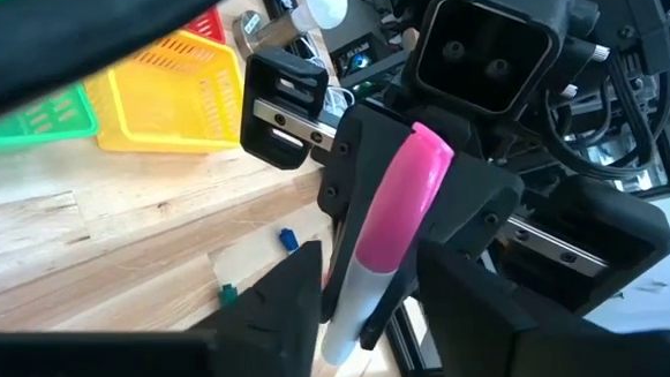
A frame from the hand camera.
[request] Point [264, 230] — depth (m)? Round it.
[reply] About 0.46 m.
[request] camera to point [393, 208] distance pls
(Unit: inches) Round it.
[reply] About 4 in.
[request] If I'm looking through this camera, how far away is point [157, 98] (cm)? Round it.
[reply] About 38 cm.
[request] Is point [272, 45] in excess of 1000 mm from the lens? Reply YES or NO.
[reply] NO.
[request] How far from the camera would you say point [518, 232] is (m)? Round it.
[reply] About 0.17 m.
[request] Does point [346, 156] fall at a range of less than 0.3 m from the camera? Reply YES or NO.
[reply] YES.
